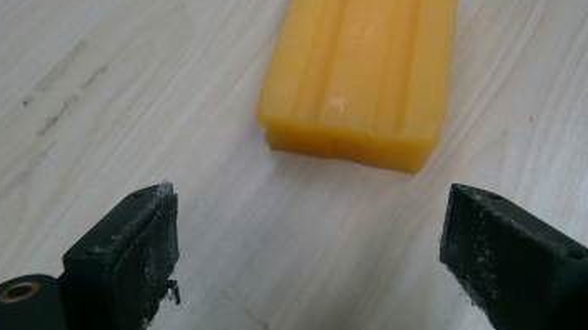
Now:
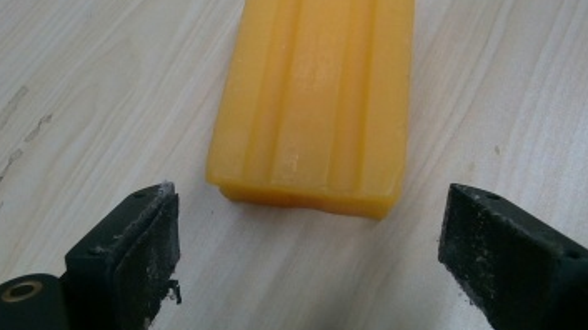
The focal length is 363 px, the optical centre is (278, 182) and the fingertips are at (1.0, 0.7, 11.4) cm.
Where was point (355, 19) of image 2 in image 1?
out of view
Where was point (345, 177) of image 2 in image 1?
[389, 121]
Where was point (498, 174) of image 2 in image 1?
[531, 140]
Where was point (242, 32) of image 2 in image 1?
out of view
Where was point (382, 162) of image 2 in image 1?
[424, 109]
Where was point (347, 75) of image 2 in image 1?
[394, 34]
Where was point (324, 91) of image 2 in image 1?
[372, 46]
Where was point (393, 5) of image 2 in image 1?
out of view
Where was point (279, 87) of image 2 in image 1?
[329, 42]
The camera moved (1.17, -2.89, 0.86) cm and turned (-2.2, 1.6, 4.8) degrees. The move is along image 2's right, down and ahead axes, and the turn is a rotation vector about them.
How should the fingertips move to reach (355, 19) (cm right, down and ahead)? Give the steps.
Match in image 1: out of view, so can't triangulate
Depth ≈ 14.2 cm
Right of the camera = (x - centre x) * depth / focal length = (355 - 278) * 14.2 / 363 = 3.0 cm
Down from the camera = (y - centre y) * depth / focal length = (19 - 182) * 14.2 / 363 = -6.4 cm
Offset = (right, down, depth) - fingertips = (3.0, -6.4, 14.2) - (1.0, 0.7, 11.4) = (2.0, -7.1, 2.8) cm
Would closing now pinch that exact spot? no
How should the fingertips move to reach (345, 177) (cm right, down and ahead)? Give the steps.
Match in image 1: (389, 121)
Lens distortion: small
Corrected for the turn = (389, 121) rotated by (2.2, -1.6, -4.8) degrees = (373, 98)
Parallax in y = 98 - 177 = -79 px
Pixels from centre = 98 - 182 = -84 px
Depth = (focal length * move down - pixels from centre * move ahead) / parallax = (363 * (-2.89) - (-84) * 0.86) / (-79) = (-1049.07 - (-72.24)) / (-79) = -976.83 / (-79) = 12.4 cm
Right of the camera = (x - centre x) * depth / focal length = (345 - 278) * 12.4 / 363 = 2.3 cm
Down from the camera = (y - centre y) * depth / focal length = (177 - 182) * 12.4 / 363 = -0.2 cm
Offset = (right, down, depth) - fingertips = (2.3, -0.2, 12.4) - (1.0, 0.7, 11.4) = (1.3, -0.9, 1.0) cm
Would closing now pinch that exact spot? maybe
